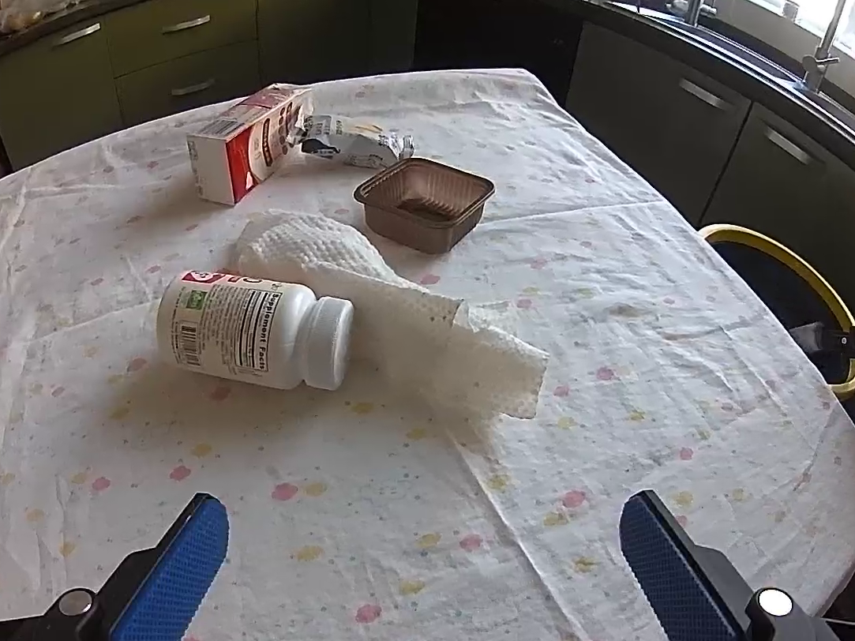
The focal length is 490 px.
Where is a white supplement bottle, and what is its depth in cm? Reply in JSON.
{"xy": [253, 341], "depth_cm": 18.7}
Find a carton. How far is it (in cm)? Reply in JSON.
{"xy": [245, 151], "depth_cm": 29.1}
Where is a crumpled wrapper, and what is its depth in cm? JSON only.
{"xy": [356, 144], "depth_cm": 32.4}
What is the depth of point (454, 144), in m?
0.378
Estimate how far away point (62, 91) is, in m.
0.937
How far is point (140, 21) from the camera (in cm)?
94.0
